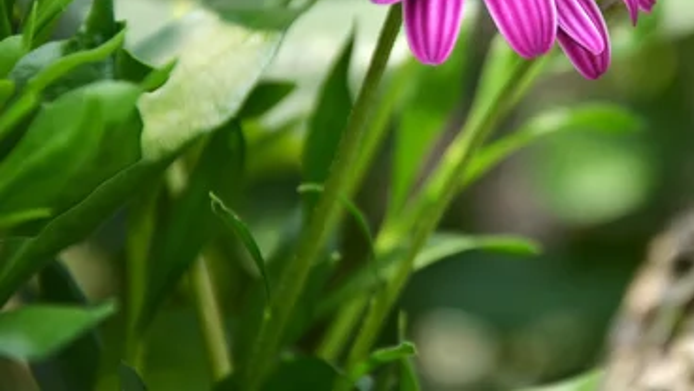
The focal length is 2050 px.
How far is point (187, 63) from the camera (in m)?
0.284
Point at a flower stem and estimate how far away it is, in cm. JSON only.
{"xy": [325, 208], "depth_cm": 27.0}
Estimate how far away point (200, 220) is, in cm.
28.5
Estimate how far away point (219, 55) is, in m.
0.283
